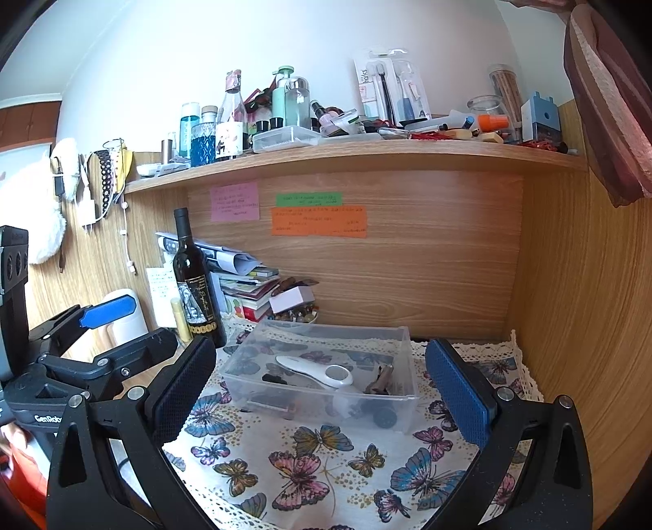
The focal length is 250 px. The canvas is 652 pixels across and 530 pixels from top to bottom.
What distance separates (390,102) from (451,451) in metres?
0.530

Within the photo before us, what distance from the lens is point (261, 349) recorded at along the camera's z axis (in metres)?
0.463

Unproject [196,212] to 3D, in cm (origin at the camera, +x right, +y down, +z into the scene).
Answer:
(-32.9, -15.4, 60.2)

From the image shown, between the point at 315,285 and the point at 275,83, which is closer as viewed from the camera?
the point at 275,83

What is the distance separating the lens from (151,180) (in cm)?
35.0

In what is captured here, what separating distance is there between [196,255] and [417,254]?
0.419 meters

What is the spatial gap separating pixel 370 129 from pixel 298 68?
1.133 feet

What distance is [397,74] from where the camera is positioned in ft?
1.072

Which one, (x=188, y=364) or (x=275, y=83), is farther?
(x=275, y=83)

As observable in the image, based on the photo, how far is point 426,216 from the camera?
0.431 meters

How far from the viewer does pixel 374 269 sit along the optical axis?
19.59 inches

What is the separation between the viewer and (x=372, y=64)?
1.069ft

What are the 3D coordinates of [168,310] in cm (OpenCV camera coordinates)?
(-35.4, 9.3, 50.6)

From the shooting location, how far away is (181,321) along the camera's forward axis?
19.20 inches

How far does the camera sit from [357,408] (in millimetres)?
268

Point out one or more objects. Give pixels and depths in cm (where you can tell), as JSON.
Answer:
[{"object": "clear plastic box", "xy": [401, 354]}, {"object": "metal clip", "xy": [381, 383], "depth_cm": 35.7}, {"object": "dark wine bottle", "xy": [195, 281], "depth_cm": 42.2}]

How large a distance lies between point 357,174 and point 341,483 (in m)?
0.486

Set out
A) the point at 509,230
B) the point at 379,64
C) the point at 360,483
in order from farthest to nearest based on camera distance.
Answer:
the point at 509,230 > the point at 379,64 > the point at 360,483
